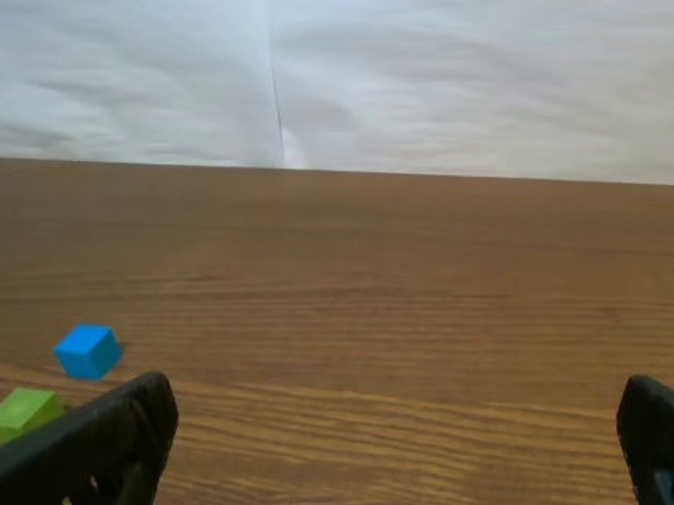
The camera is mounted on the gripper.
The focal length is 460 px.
Which image half, right or left, should the arm drop a lid in so it is on the other side from the blue cube @ 87,349?
Right
If the green cube @ 21,411 were pushed to the right in the image, would it end up nearer the photo's centre?
Yes
Viewing the camera frame through a mirror by mistake, on which side of the gripper would the green cube @ 21,411 seem to be, right or left?
Right
